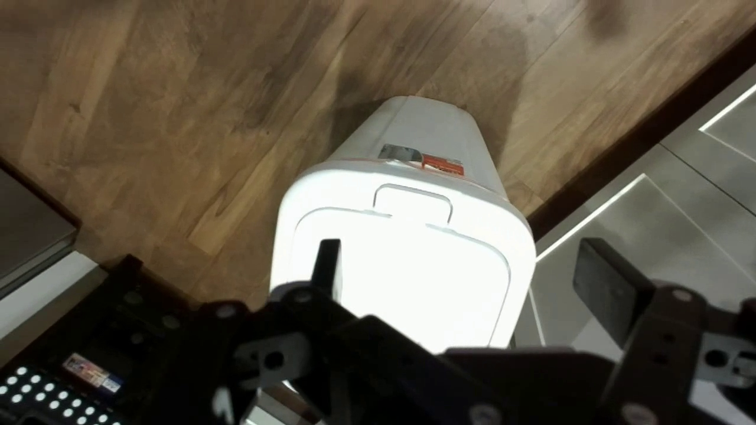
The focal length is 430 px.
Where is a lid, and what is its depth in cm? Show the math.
Position in the image: (407, 260)
Endpoints: (283, 200), (524, 296)
Size in the image = √((524 - 283)² + (296 - 200)²) = 259 px
Actual size ≈ 30.4 cm
Depth = focal length · actual size / size in the image = 430 · 30.4 / 259 = 50.5 cm
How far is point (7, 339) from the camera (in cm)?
110.9
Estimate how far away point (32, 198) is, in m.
1.281
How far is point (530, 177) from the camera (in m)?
1.047
